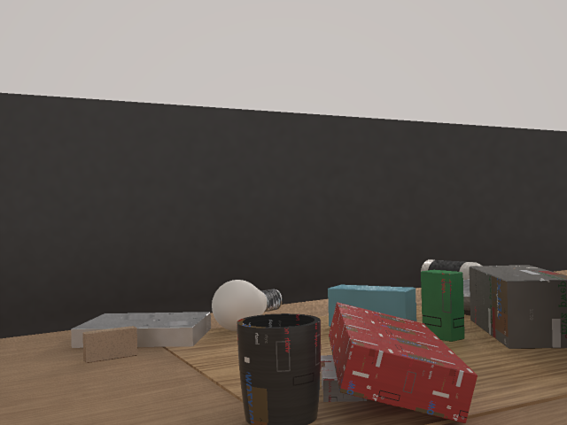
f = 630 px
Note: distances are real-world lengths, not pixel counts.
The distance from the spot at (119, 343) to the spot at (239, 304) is 14.2 centimeters.
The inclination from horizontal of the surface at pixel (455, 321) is 90°.
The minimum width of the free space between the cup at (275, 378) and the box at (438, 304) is 24.8 centimeters.
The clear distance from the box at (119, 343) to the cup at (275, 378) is 22.4 centimeters.
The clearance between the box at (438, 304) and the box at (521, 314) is 3.0 centimeters.
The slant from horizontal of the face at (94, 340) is 90°.
